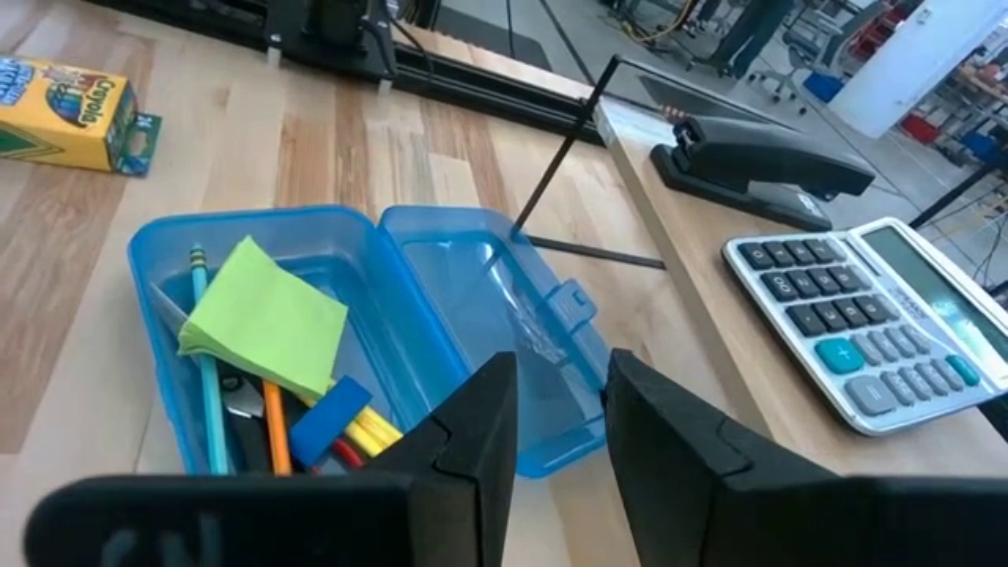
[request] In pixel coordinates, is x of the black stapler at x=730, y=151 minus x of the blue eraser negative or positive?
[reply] Positive
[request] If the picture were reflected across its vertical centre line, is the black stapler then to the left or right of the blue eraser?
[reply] Left
